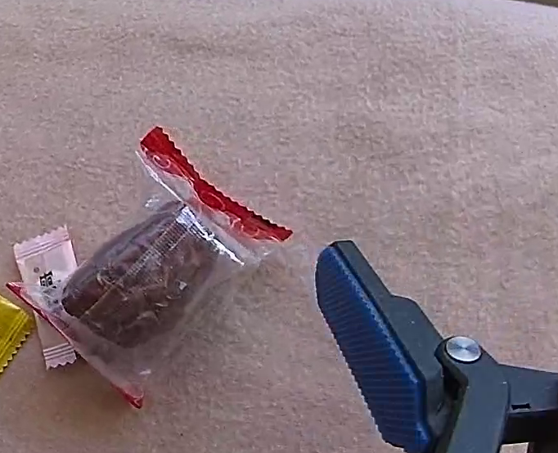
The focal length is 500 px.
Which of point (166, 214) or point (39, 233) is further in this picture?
point (39, 233)

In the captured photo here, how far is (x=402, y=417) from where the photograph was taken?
8.2 centimetres

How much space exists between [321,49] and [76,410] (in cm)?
16.4

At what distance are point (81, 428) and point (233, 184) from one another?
10.0 centimetres

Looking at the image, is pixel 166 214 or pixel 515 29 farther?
pixel 515 29

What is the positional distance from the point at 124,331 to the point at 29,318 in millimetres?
49

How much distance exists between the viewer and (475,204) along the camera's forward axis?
174 mm

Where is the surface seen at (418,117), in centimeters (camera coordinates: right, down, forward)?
(5.4, -3.8, 18.5)

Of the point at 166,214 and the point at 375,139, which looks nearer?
the point at 166,214

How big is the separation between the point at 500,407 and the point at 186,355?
0.355ft

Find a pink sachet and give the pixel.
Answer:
[47, 277]

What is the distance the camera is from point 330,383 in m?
0.156

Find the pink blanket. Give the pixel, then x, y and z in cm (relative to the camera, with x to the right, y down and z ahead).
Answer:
(386,126), at (4.1, -3.5, 18.5)

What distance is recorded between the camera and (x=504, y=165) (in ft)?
0.584

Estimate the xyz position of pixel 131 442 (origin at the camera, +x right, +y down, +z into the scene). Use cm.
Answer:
(-4.2, 7.2, 14.9)

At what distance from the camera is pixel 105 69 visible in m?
0.196

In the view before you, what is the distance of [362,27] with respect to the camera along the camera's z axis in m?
0.200

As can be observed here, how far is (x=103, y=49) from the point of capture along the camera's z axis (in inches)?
7.86

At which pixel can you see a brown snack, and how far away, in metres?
(141, 277), 0.135 metres

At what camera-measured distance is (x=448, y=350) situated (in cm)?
8.6
